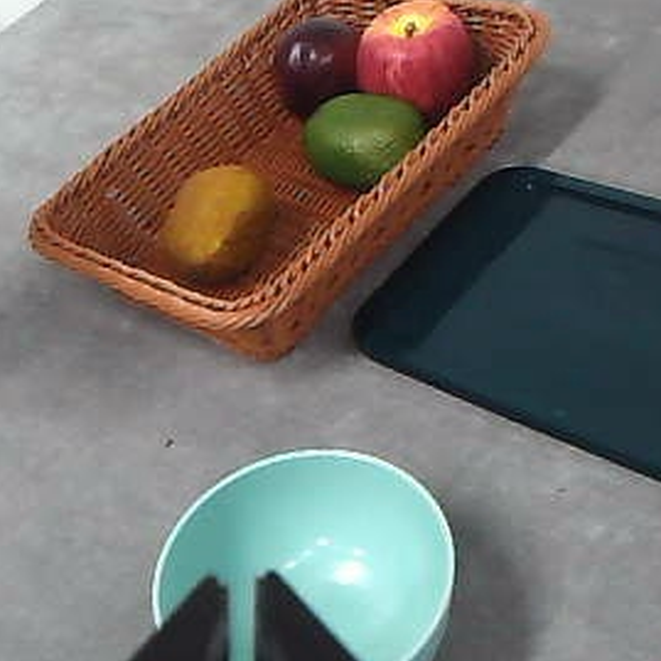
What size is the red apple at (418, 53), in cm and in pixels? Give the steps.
Physical size ≈ 7.1 cm
Opposite edges: (366, 29), (475, 80)
Size in the image = √((475 − 366)² + (80 − 29)²) = 120 px
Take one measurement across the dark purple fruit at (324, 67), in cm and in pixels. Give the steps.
Physical size ≈ 5.3 cm
Opposite edges: (273, 67), (355, 67)
Size in the image = 355 − 273 = 82 px
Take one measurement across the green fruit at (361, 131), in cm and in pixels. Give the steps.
Physical size ≈ 5.9 cm
Opposite edges: (320, 173), (395, 98)
Size in the image = √((395 − 320)² + (173 − 98)²) = 106 px
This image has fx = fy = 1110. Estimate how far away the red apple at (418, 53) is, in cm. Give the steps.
Depth = focal length × physical size / size in the image = 1110 × 7.1 / 120 = 65.7 cm
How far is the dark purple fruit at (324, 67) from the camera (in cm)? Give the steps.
Depth = focal length × physical size / size in the image = 1110 × 5.3 / 82 = 71.7 cm
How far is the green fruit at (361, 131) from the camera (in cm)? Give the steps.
Depth = focal length × physical size / size in the image = 1110 × 5.9 / 106 = 61.8 cm
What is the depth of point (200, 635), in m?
0.105
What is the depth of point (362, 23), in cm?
71.5
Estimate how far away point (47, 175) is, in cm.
78.8
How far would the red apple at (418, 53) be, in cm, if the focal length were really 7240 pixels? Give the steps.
Depth = focal length × physical size / size in the image = 7240 × 7.1 / 120 = 428.4 cm
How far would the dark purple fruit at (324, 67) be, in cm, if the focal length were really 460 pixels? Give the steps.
Depth = focal length × physical size / size in the image = 460 × 5.3 / 82 = 29.7 cm
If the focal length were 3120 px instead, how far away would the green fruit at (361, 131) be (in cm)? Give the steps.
Depth = focal length × physical size / size in the image = 3120 × 5.9 / 106 = 173.7 cm
